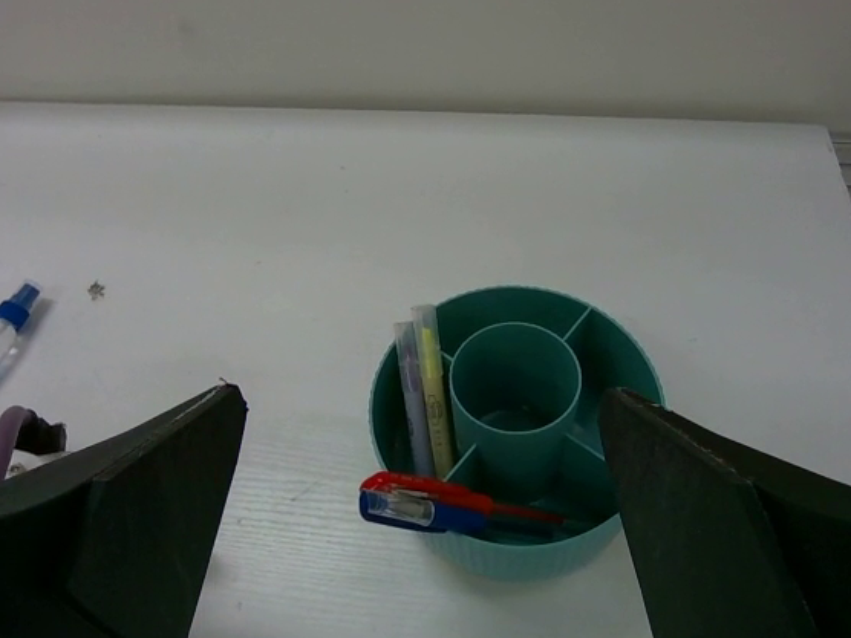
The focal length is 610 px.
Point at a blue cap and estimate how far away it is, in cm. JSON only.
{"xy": [16, 309], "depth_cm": 47.8}
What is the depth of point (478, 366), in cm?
31.8
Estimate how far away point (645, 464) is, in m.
0.118
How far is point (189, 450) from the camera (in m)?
0.117
